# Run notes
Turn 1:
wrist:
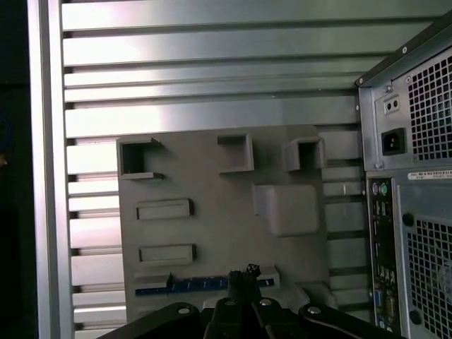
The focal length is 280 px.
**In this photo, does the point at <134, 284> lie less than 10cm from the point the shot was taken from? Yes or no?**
No.

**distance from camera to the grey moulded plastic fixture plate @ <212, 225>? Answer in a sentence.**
Judging by eye, the grey moulded plastic fixture plate @ <212, 225> is 29.5cm from the camera.

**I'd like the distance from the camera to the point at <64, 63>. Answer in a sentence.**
Along the camera's viewing axis, the point at <64, 63> is 30.4cm out.

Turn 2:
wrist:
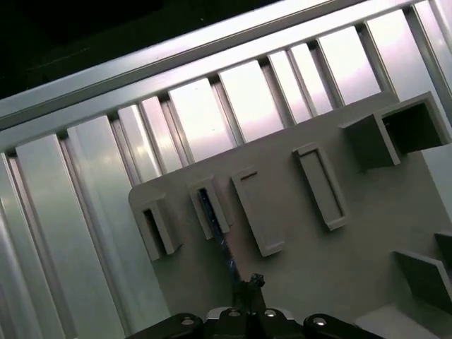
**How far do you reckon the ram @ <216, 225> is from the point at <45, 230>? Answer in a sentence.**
The vector from the ram @ <216, 225> to the point at <45, 230> has a length of 12.4cm.

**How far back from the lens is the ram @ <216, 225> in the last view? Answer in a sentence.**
Along the camera's viewing axis, the ram @ <216, 225> in the last view is 17.3cm out.

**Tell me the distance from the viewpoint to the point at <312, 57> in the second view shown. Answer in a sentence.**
The depth at the point at <312, 57> in the second view shown is 20.9cm.

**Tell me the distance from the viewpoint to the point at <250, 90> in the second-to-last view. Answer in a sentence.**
From where the picture was taken, the point at <250, 90> in the second-to-last view is about 30.8cm away.

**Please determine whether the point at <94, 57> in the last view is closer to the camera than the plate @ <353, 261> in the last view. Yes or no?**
No.

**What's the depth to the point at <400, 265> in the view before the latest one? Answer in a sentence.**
The depth of the point at <400, 265> in the view before the latest one is 24.6cm.

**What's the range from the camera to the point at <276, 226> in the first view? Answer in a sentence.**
Along the camera's viewing axis, the point at <276, 226> in the first view is 16.0cm out.

